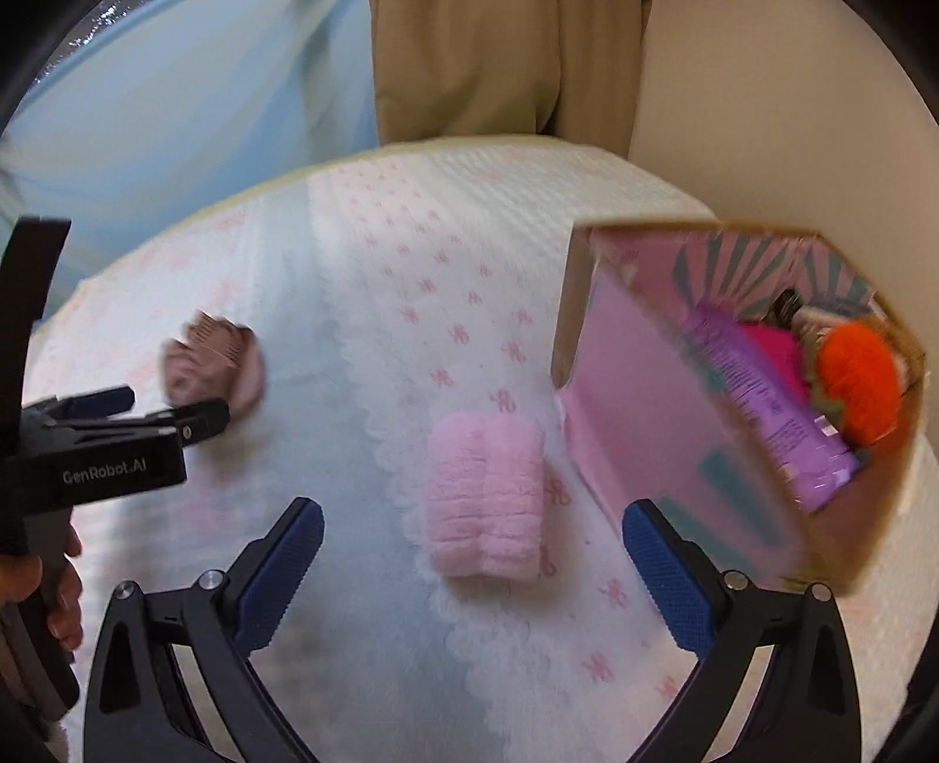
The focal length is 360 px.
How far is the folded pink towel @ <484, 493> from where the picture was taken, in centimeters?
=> 14.7 centimeters
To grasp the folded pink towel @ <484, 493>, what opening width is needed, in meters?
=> 0.050 meters
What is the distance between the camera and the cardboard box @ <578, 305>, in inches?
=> 5.9 inches
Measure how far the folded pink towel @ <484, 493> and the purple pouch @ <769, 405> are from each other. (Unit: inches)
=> 6.5 inches
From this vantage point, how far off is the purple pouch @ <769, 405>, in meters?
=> 0.150 meters
